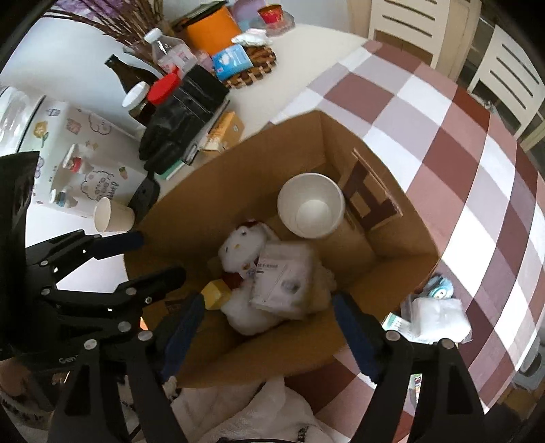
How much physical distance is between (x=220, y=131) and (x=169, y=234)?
21.1 cm

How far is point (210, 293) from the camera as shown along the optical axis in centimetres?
24.5

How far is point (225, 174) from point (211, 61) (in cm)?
47.5

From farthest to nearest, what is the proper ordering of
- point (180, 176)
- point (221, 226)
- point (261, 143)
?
point (180, 176) → point (221, 226) → point (261, 143)

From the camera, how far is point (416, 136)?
0.258 meters

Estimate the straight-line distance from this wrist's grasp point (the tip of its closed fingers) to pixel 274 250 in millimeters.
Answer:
101

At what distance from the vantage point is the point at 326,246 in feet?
0.854

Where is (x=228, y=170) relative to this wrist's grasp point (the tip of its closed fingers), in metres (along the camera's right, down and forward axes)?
(-0.040, -0.102, 0.071)

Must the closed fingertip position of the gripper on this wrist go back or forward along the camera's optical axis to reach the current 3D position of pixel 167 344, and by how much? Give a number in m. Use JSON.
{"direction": "back", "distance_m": 0.060}

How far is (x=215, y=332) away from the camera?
0.783 ft

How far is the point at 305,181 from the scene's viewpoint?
23.3cm

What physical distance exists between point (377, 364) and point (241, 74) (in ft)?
1.839

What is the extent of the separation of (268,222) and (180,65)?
39.6cm

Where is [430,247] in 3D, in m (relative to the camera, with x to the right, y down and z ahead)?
(0.122, 0.008, 0.122)

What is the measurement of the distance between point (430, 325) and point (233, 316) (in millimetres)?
266

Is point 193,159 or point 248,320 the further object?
point 193,159

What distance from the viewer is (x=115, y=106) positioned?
1.203 feet

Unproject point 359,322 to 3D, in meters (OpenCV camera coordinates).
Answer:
(0.042, 0.039, 0.083)

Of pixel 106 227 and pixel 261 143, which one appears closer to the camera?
pixel 261 143

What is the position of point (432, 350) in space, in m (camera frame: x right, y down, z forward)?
(0.072, 0.050, 0.061)

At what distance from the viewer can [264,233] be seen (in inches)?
10.17

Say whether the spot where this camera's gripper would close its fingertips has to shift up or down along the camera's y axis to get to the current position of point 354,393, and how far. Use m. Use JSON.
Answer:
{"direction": "down", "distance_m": 0.208}

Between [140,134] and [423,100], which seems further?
[140,134]

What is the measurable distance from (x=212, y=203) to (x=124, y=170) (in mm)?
286

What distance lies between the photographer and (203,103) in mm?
319

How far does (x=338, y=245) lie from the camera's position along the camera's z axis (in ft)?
0.842

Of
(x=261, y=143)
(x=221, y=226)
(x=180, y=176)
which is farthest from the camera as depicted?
(x=180, y=176)
